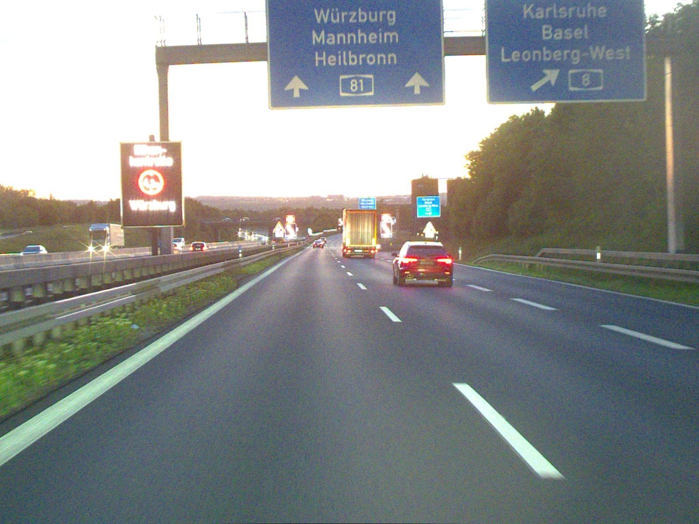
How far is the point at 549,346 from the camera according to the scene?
21584mm

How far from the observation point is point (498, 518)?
827cm

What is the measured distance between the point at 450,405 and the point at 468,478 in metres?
4.22

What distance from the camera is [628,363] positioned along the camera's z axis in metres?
18.8

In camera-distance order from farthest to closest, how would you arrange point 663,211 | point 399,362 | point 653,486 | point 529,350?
point 663,211
point 529,350
point 399,362
point 653,486

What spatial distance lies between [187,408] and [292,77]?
1334 inches

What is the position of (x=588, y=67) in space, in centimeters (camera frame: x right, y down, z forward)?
(740, -598, 4647)

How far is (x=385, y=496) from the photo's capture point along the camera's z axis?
8875 mm

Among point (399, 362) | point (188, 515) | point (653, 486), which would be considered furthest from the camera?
point (399, 362)

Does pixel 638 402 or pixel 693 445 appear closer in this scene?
pixel 693 445

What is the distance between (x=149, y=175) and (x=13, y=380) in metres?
27.8

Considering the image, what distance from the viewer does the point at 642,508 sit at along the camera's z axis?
865 centimetres

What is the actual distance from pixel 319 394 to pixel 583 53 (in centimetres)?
3358

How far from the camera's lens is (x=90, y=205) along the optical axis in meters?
42.6

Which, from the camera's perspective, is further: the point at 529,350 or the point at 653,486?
the point at 529,350

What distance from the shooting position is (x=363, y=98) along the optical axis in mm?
46446

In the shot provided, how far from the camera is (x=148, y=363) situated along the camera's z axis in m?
18.1

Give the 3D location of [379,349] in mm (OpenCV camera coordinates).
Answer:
(427, 1213, 20915)

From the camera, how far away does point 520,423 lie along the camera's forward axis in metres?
12.6

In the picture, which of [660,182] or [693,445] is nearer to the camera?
[693,445]

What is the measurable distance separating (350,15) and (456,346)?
87.0 ft

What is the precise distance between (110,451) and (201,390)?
4.36 m

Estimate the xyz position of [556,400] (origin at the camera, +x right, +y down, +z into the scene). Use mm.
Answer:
(1979, 1315, 14322)
